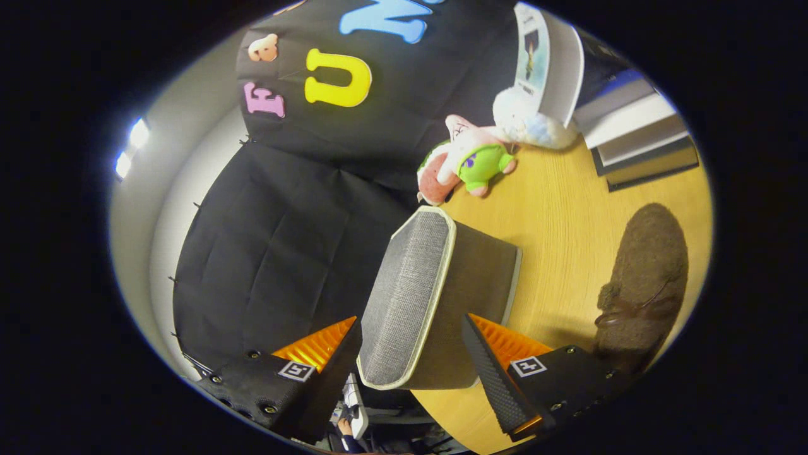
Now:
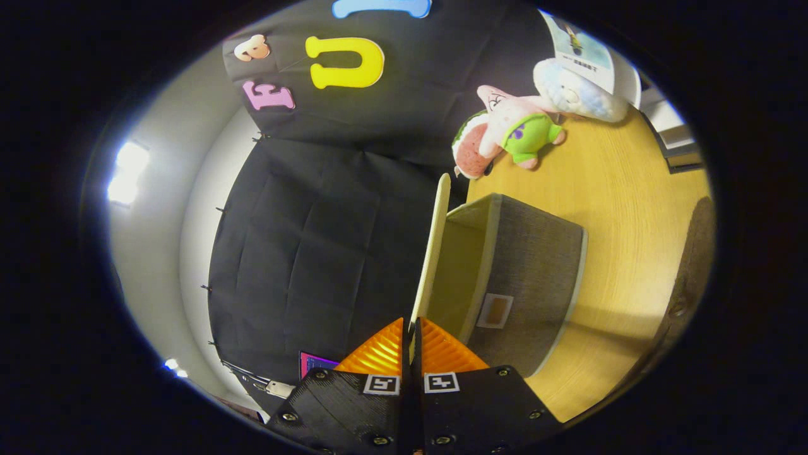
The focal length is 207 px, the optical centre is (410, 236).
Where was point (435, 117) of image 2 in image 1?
[407, 143]
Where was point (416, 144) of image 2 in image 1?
[388, 167]
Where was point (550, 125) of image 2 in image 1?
[501, 155]
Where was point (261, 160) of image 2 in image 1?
[244, 163]
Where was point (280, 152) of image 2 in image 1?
[262, 158]
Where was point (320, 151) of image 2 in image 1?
[299, 163]
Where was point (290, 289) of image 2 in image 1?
[253, 293]
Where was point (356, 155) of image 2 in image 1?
[332, 172]
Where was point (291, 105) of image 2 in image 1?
[282, 114]
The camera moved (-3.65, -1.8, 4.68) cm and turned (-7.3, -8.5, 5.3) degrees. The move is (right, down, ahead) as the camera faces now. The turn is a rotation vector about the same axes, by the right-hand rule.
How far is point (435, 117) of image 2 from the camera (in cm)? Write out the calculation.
Match in image 1: (407, 143)
Lens distortion: too large to triangulate
Estimated depth ≈ 66.0 cm
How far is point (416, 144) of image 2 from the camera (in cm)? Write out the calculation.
Match in image 1: (388, 167)
Lens distortion: too large to triangulate
Estimated depth ≈ 88.2 cm
